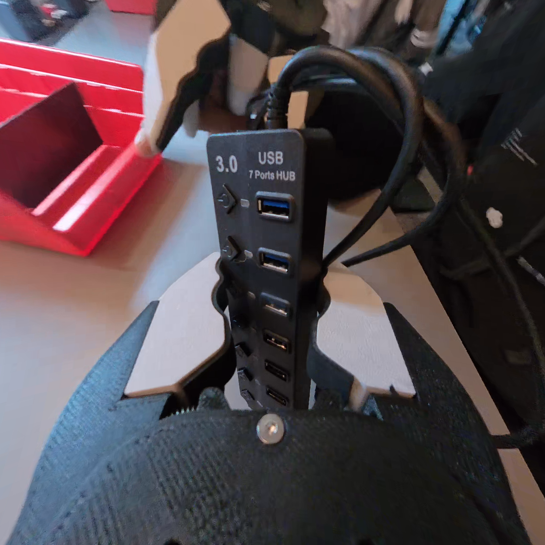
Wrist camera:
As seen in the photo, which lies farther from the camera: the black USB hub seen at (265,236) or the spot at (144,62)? the spot at (144,62)
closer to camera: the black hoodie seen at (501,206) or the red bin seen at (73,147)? the black hoodie
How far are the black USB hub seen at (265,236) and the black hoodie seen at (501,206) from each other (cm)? 26cm
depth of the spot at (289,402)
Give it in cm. 12cm
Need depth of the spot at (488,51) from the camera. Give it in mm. 236mm
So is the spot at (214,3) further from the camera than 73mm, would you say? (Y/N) Y
